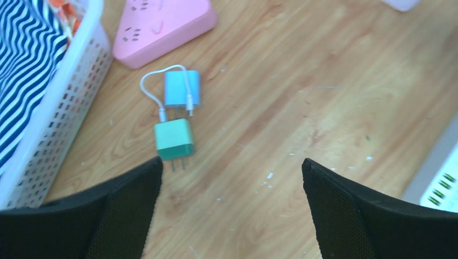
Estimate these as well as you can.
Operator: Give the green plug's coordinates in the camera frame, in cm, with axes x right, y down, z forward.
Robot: (-6.8, 1.1, 27.4)
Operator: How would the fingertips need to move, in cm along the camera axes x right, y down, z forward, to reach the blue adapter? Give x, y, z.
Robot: (-6.1, -7.1, 13.1)
